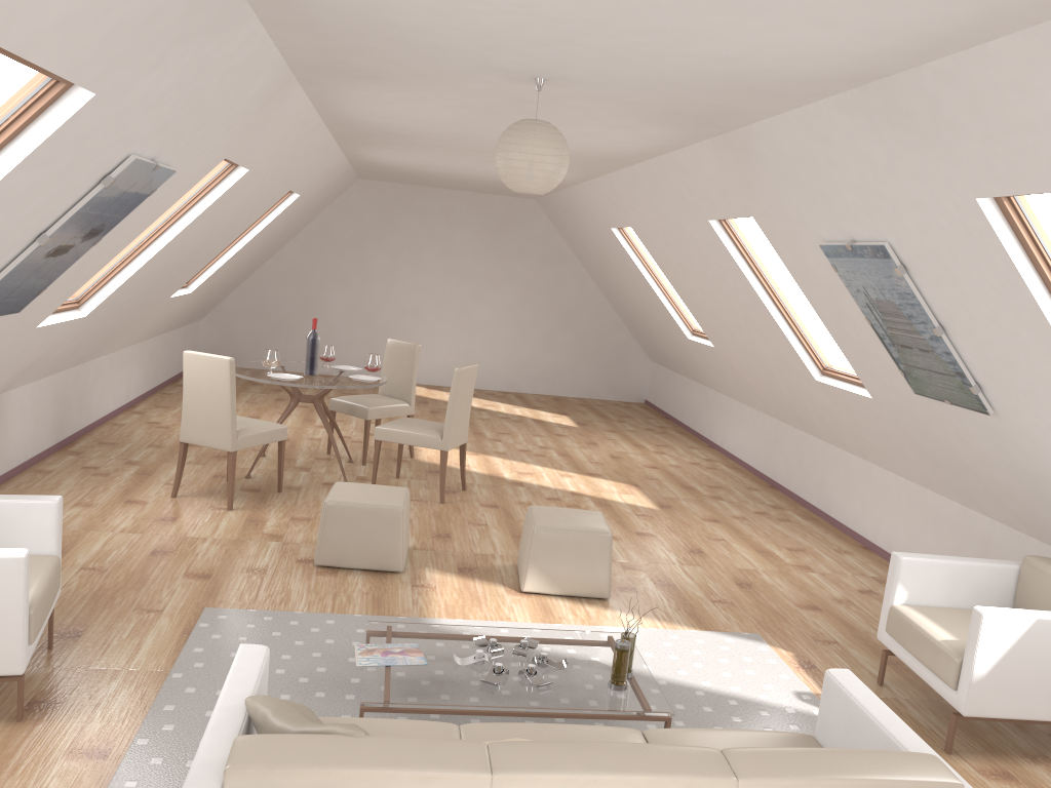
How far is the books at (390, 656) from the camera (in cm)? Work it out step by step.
Edges: (355, 655), (424, 655)
Physical size ≈ 27.8 cm
Size in pixels = 424 - 355 = 69 px
Focal length ≈ 910 px
Depth = focal length × physical size / size in pixels = 910 × 27.8 / 69 = 366.6 cm
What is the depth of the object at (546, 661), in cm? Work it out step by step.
Edges: (531, 659), (567, 663)
Physical size ≈ 15.0 cm
Size in pixels = √((567 - 531)² + (663 - 659)²) = 36 px
Depth = focal length × physical size / size in pixels = 910 × 15.0 / 36 = 379.2 cm
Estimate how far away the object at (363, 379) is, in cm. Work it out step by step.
Edges: (347, 377), (382, 380)
Physical size ≈ 26.4 cm
Size in pixels = √((382 - 347)² + (380 - 377)²) = 35 px
Depth = focal length × physical size / size in pixels = 910 × 26.4 / 35 = 686.4 cm
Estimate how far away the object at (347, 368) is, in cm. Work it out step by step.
Edges: (327, 367), (363, 367)
Physical size ≈ 28.7 cm
Size in pixels = 363 - 327 = 36 px
Depth = focal length × physical size / size in pixels = 910 × 28.7 / 36 = 725.5 cm
